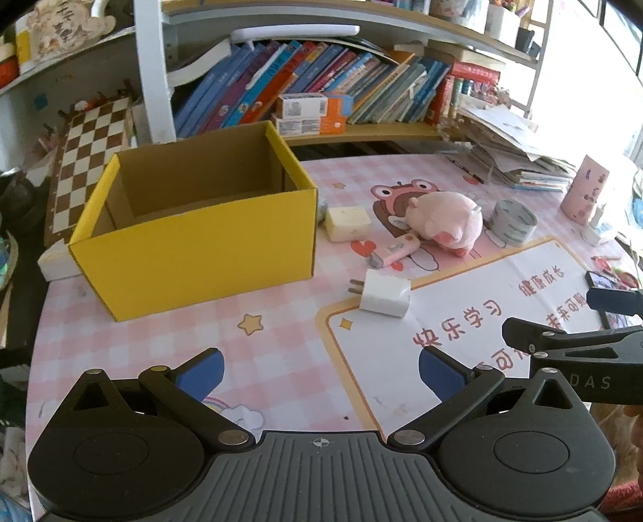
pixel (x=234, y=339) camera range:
11.2 in.
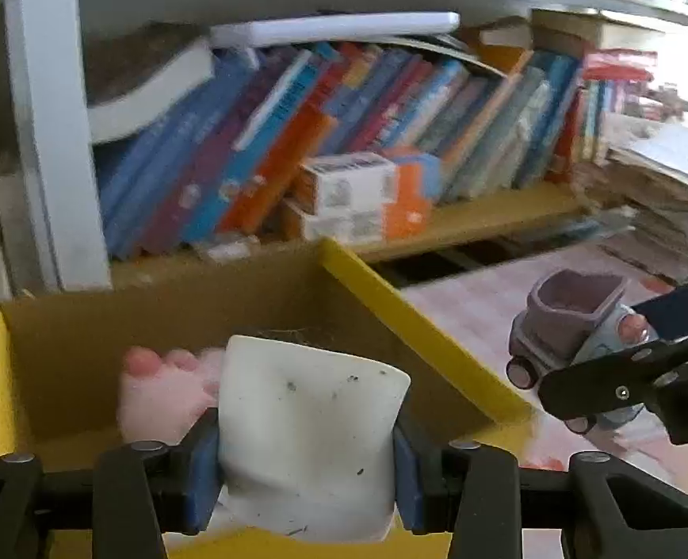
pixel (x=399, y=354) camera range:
14.1 in.
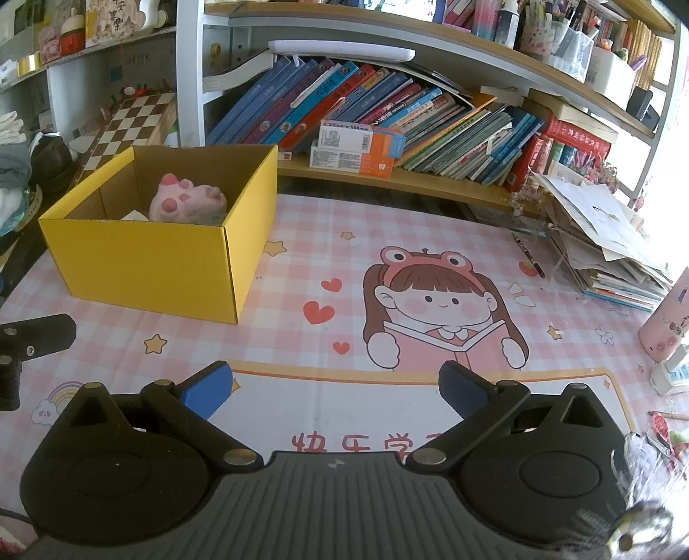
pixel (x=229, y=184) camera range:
17.0 in.
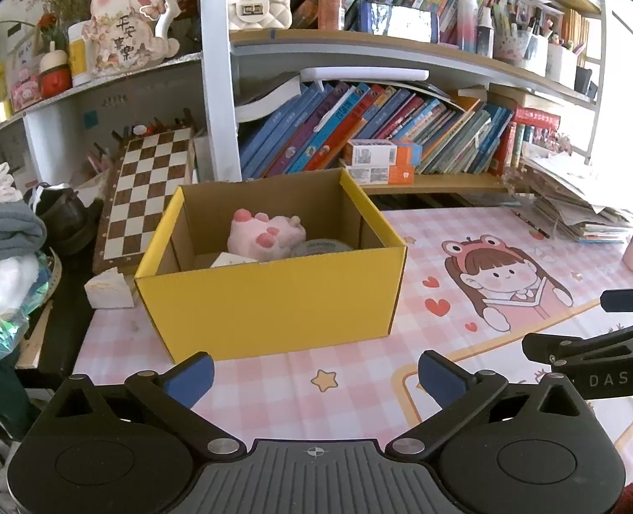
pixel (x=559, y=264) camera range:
17.9 in.
